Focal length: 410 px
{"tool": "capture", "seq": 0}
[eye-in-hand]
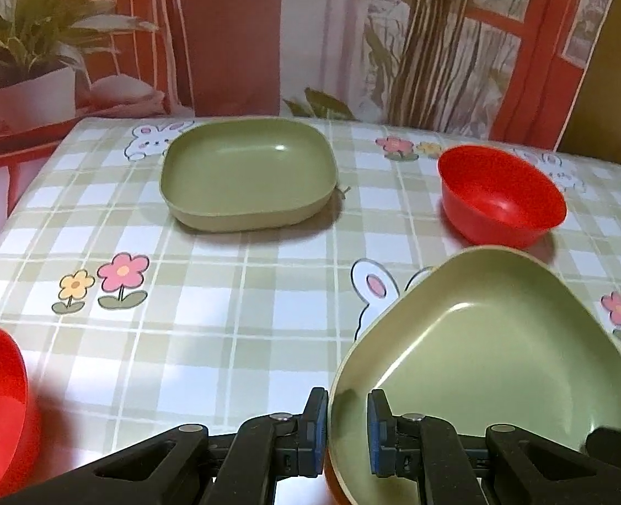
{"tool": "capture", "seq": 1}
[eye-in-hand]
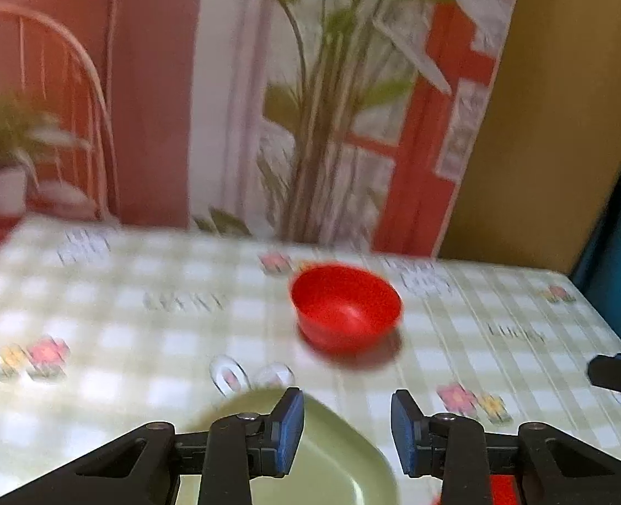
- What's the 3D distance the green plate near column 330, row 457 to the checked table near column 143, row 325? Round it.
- My estimate is 9 inches.
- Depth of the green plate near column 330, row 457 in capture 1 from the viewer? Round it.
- The depth is 11 inches.
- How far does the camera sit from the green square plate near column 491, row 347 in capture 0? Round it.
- About 6 inches.
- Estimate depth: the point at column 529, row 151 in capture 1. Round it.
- Depth: 23 inches.
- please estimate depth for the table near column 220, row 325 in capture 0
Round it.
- Roughly 10 inches.
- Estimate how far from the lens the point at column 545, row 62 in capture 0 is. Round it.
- It's 17 inches away.
